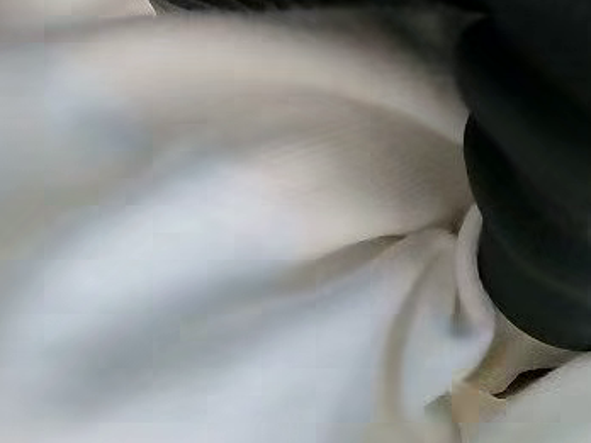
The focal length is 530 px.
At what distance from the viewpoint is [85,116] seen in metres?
0.099

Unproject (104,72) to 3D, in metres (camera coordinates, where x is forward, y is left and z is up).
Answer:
(0.096, 0.029, 0.023)

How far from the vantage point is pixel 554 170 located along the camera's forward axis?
61 mm

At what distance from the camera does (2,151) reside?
0.102 metres

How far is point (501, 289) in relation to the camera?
0.073 metres

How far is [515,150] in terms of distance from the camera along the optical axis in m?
0.064

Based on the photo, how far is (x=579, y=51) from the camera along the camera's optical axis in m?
0.053

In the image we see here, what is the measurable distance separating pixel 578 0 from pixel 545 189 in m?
0.022

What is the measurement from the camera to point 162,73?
94mm

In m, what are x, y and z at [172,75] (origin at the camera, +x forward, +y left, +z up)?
(0.093, 0.019, 0.022)

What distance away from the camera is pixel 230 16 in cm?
8.9

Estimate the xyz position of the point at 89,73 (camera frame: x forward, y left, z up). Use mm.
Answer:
(97, 32, 23)

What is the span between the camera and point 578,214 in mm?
63
